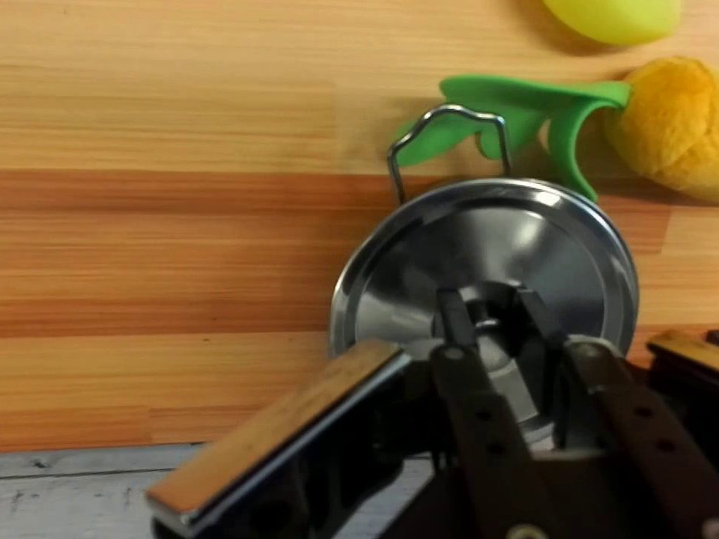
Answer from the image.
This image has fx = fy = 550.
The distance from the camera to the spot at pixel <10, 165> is 0.183 metres.
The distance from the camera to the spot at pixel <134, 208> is 0.190 metres.
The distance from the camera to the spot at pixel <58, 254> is 0.196 metres.
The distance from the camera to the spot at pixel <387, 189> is 0.192 metres.
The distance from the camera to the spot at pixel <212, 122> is 0.180 metres.
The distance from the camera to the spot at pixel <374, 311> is 0.175 metres.
